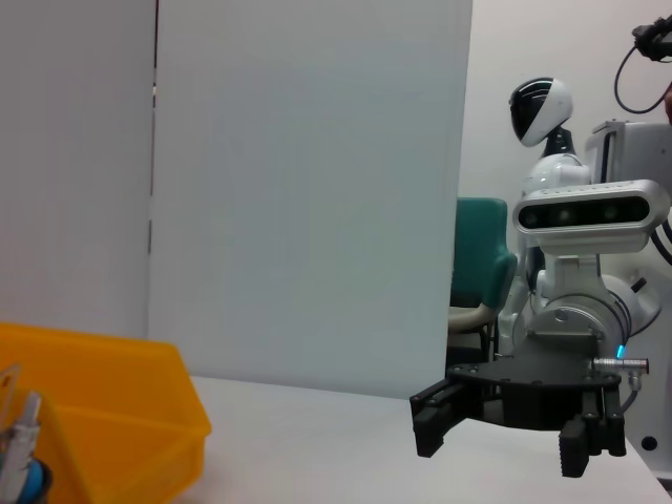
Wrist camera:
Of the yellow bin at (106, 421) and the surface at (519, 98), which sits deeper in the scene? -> The surface at (519, 98)
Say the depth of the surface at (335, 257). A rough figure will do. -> Approximately 81 cm
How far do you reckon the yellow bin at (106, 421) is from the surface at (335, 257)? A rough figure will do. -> Approximately 38 cm
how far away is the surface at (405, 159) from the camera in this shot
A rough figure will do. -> Approximately 79 cm
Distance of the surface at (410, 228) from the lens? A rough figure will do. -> Approximately 80 cm
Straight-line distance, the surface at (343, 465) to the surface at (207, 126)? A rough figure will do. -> Approximately 47 cm
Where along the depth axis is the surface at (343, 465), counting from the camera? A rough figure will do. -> Approximately 58 cm
